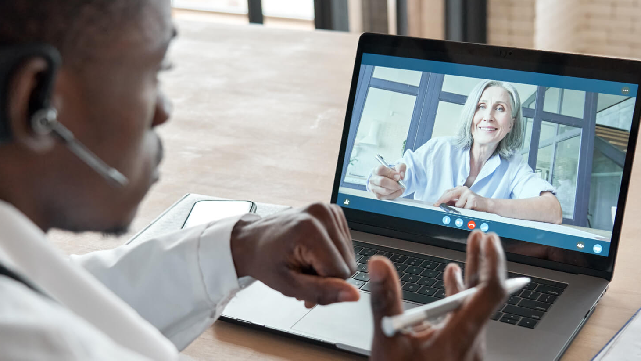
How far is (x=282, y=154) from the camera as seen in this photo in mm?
1406

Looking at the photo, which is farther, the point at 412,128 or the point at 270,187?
the point at 270,187

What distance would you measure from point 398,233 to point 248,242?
247 mm

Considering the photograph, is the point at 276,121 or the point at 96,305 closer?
the point at 96,305

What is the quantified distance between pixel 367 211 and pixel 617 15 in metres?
3.51

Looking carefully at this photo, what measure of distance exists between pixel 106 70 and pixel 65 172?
0.28ft

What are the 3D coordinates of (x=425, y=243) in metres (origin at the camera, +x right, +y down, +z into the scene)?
(0.14, 0.08, 1.00)

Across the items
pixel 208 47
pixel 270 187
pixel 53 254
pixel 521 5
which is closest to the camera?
pixel 53 254

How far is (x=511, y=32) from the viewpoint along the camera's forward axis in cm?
371

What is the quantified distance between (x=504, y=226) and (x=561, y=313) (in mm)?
137

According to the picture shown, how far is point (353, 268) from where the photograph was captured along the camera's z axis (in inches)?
32.1

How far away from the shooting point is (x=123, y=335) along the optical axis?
589 mm

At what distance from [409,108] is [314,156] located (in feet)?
1.29

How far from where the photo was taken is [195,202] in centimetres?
121

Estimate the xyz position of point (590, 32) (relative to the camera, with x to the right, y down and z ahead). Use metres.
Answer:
(1.48, -0.81, 4.20)

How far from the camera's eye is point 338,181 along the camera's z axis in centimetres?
107

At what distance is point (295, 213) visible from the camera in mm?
838

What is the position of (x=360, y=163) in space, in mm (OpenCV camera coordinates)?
(54, -23, 1047)

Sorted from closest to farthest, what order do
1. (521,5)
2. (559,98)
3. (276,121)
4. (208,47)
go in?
(559,98), (276,121), (208,47), (521,5)

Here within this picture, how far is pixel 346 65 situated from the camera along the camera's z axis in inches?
71.8

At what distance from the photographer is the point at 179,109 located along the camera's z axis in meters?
1.67

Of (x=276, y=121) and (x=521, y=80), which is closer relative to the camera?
(x=521, y=80)

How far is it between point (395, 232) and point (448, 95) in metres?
0.19
